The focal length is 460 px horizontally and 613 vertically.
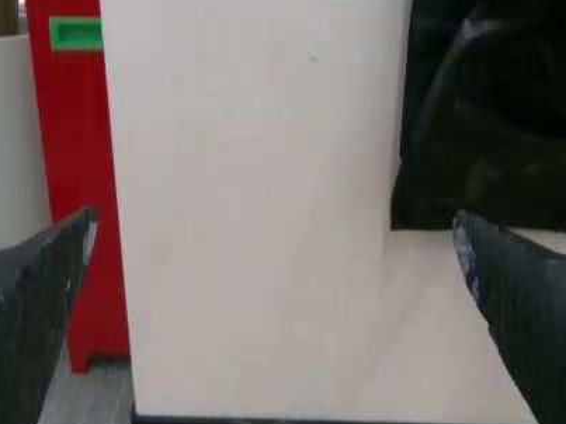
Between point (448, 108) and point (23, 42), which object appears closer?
point (448, 108)

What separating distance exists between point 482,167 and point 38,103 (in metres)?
0.672

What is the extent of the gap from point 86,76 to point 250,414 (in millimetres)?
499

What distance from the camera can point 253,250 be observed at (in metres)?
0.664

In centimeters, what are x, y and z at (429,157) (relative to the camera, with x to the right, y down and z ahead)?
(17.7, -5.0, 57.5)

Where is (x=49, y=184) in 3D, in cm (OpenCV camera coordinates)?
(-40.4, -3.7, 75.2)

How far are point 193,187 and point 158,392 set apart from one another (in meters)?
0.279

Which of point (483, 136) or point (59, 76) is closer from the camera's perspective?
point (483, 136)

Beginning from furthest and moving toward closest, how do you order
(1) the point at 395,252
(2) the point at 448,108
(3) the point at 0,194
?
(3) the point at 0,194
(1) the point at 395,252
(2) the point at 448,108

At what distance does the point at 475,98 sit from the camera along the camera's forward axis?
1.838 feet

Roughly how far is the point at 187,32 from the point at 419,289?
430 mm

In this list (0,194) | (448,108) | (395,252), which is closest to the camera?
(448,108)

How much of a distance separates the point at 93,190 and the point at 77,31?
198mm

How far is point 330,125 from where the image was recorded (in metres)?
0.615

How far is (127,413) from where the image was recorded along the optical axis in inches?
32.15

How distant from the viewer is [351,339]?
28.12 inches

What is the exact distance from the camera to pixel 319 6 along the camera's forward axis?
1.872ft

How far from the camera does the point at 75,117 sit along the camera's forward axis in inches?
28.76

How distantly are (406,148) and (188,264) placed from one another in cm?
32.6

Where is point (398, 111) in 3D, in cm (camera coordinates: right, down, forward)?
(14.9, -9.9, 61.3)

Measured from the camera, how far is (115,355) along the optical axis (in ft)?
2.972

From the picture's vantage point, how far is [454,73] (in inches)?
21.65
